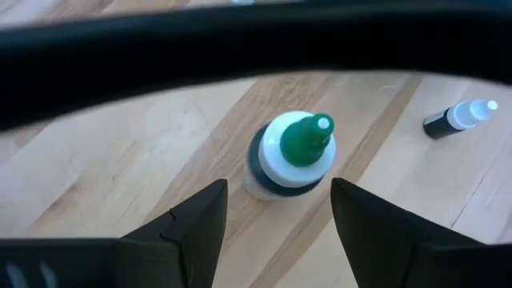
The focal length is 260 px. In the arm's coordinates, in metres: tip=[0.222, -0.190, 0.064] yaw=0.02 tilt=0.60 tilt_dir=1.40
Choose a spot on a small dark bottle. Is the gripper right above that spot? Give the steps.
Small dark bottle: pixel (459, 118)
Where the gripper would land: (281, 191)
Gap right in the image ≈ 0.131 m
Gap up in the image ≈ 0.050 m
Image right, in the arm's axes = (cos(yaw), sin(yaw)) = (cos(0.02), sin(0.02)) = (1.000, 0.020)
Image up, in the arm's axes = (-sin(yaw), cos(yaw)) = (-0.020, 1.000)
Move = gap right · image right + gap up · image up = 0.131 · (1.000, 0.020) + 0.050 · (-0.020, 1.000) = (0.130, 0.053) m
Goal = tip + move = (0.222, -0.190) + (0.130, 0.053) = (0.352, -0.137) m
Distance to move = √(0.130² + 0.053²) = 0.140 m
Lined up (within 0.02 m)? 0.140 ≥ 0.02, so no
